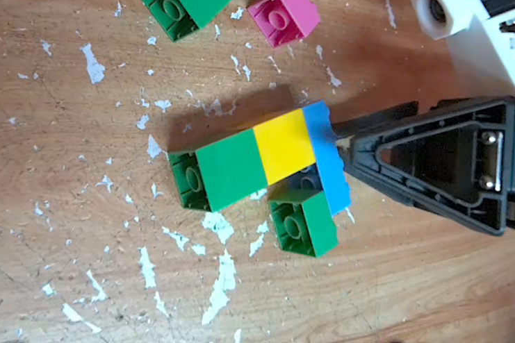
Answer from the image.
[request] What does the green brick at (x=301, y=217) measure across in millimeters?
[reply] 35 millimetres
[request] Let me know the depth of the green brick at (x=301, y=217). Answer in millimeters.
[reply] 274 millimetres
